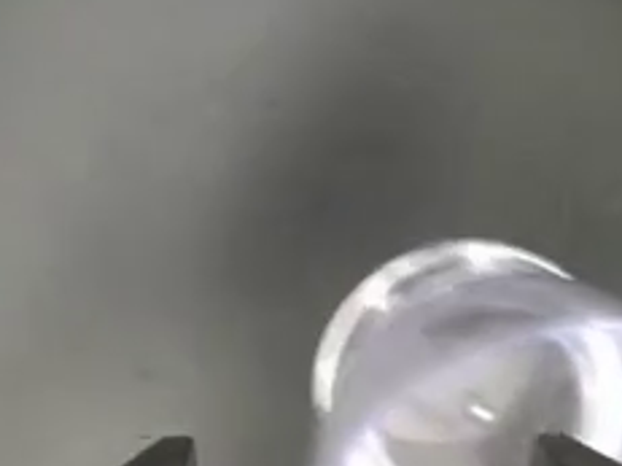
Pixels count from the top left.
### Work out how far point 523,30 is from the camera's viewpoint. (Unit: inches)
7.3 inches

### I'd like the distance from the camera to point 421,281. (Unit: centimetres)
19.1 centimetres

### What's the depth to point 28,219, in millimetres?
191 millimetres

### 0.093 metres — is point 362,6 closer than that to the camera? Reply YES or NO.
NO

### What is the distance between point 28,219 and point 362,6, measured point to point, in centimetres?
8.4 centimetres

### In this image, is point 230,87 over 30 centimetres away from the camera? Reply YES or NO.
NO

